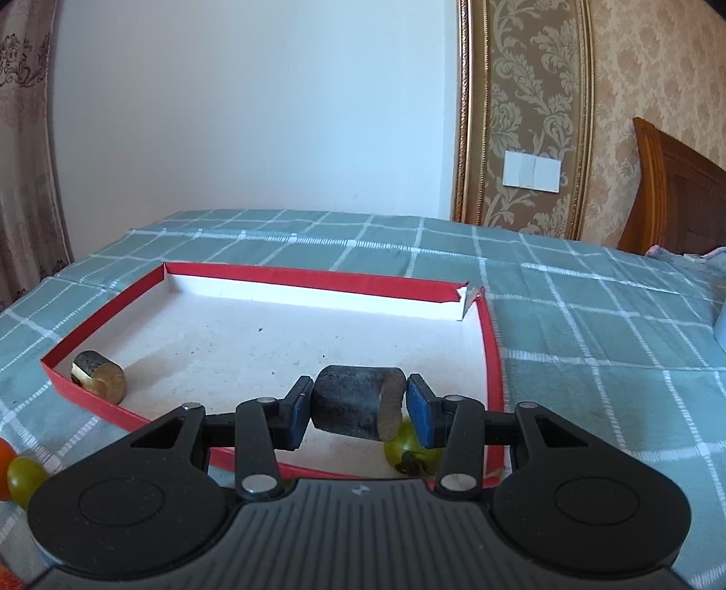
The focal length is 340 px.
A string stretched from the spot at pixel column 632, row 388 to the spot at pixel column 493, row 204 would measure 25.9in.
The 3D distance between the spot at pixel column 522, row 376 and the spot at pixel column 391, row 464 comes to 5.2in.
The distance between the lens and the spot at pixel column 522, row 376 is 9.1in.
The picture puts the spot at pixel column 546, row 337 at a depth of 10.8in.
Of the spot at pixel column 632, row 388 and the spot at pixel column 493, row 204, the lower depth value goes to the spot at pixel column 632, row 388.
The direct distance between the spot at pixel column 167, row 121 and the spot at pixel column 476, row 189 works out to 32.6in.
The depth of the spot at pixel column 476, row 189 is 29.5in.
